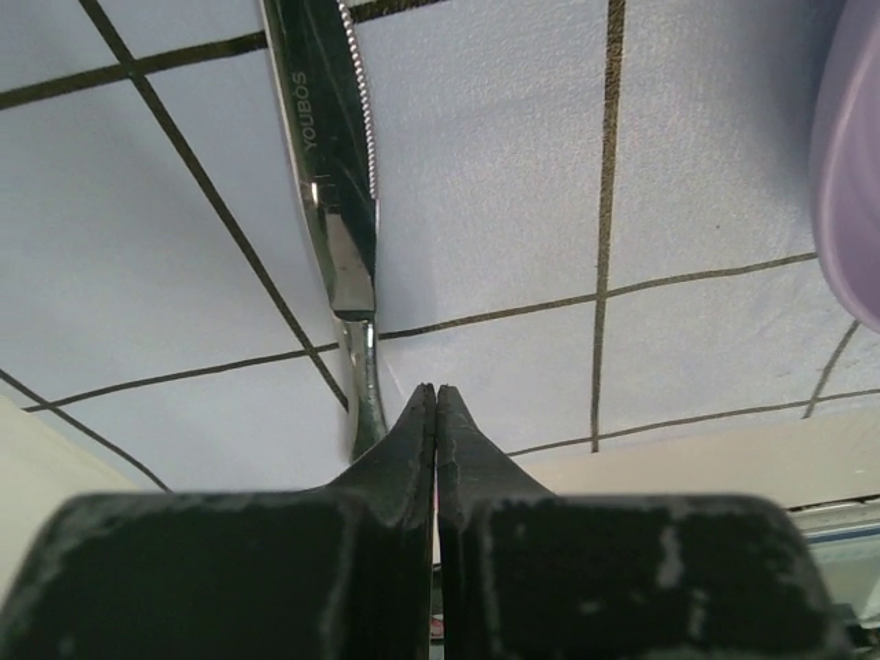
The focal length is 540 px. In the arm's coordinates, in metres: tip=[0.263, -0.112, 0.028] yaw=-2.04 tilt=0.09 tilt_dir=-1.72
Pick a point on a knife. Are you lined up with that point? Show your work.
Knife: pixel (312, 44)
Where the gripper would land: (431, 353)
Gap right in the picture ≈ -0.018 m
Gap up in the picture ≈ 0.089 m
Picture right, in the arm's axes = (cos(yaw), sin(yaw)) = (cos(-2.04), sin(-2.04)) = (-0.452, -0.892)
Picture up, in the arm's axes = (-sin(yaw), cos(yaw)) = (0.892, -0.452)
Move = gap right * picture right + gap up * picture up = -0.018 * (-0.452, -0.892) + 0.089 * (0.892, -0.452) = (0.088, -0.024) m
Goal = tip + move = (0.263, -0.112) + (0.088, -0.024) = (0.351, -0.136) m
Distance to move = sqrt(0.088^2 + (-0.024)^2) = 0.091 m
Lined up (within 0.02 m)? 0.091 >= 0.02, so no
